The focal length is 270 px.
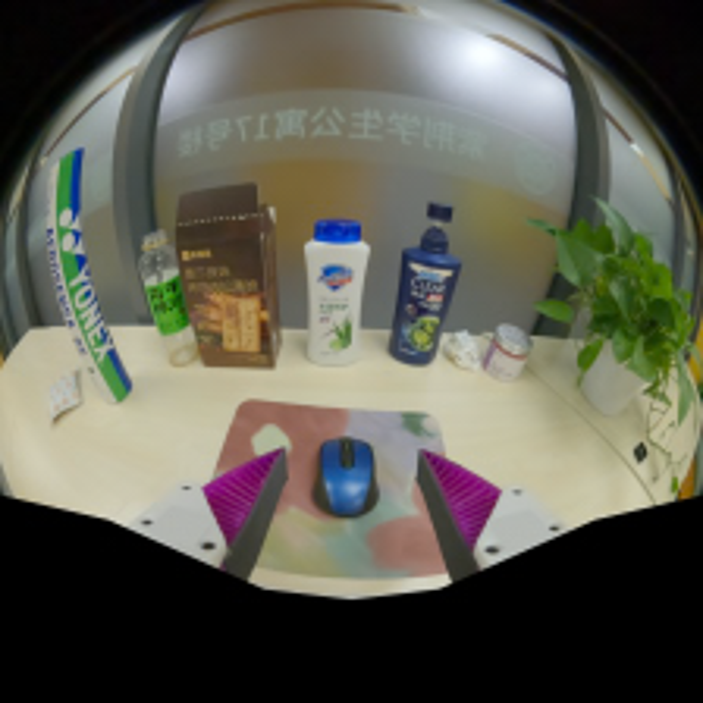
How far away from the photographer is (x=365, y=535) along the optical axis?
0.706 feet

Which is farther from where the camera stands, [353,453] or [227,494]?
[353,453]

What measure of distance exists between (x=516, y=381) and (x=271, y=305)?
0.402m

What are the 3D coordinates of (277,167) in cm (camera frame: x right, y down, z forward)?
(-13.2, -32.6, 39.7)

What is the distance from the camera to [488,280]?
54.1cm

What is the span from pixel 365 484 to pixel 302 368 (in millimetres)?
217

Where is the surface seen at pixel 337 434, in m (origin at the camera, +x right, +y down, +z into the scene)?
(-0.017, 0.098, 0.309)

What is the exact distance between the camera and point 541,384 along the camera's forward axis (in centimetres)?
39.7

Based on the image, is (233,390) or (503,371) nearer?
(233,390)

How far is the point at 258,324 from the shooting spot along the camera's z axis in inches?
13.70

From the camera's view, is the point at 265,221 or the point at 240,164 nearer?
the point at 265,221

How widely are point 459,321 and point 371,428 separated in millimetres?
398

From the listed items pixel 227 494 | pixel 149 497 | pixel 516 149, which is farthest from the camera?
pixel 516 149

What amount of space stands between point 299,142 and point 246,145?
3.94 inches

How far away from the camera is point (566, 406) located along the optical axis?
1.161 feet

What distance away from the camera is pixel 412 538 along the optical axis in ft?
0.696

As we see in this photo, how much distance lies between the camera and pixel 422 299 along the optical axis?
351 millimetres

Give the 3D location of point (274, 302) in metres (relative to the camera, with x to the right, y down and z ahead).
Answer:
(-0.109, -0.067, 0.374)

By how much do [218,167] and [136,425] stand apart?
0.460 metres

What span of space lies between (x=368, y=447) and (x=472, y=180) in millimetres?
491

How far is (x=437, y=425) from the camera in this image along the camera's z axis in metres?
0.326

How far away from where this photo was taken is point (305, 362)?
41.3cm

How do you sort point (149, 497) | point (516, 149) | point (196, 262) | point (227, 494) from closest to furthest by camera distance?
point (227, 494)
point (149, 497)
point (196, 262)
point (516, 149)
